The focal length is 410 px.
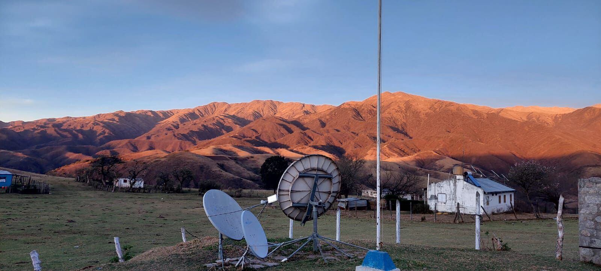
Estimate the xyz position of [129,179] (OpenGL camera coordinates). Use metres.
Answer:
(-27.49, -7.14, -65.50)

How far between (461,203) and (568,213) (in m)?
15.5

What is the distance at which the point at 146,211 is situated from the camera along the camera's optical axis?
125 ft

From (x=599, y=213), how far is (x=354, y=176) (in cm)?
4192

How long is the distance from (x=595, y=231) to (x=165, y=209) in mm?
36565

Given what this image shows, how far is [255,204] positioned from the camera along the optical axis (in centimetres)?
4850

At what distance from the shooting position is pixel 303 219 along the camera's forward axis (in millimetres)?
13812

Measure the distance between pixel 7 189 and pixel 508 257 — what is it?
55.3 meters

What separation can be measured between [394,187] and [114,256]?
139ft

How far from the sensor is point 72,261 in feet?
52.4

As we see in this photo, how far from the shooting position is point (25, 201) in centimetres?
4131

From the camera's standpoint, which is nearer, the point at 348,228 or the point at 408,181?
the point at 348,228

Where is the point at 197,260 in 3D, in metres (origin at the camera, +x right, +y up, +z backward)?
(-3.09, -3.75, -12.24)

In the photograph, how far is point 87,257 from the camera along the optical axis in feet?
55.9

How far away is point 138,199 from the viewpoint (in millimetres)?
50688

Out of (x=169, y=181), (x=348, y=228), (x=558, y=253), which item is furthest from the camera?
(x=169, y=181)

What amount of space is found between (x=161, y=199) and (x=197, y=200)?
455 centimetres

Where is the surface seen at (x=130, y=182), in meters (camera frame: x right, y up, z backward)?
(-26.67, -7.37, -63.84)

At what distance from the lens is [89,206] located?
40062mm

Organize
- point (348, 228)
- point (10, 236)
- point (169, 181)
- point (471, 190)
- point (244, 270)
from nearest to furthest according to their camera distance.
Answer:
point (244, 270)
point (10, 236)
point (348, 228)
point (471, 190)
point (169, 181)

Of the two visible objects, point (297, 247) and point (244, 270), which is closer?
point (244, 270)

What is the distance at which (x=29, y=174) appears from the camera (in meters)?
74.9

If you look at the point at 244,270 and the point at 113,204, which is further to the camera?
the point at 113,204
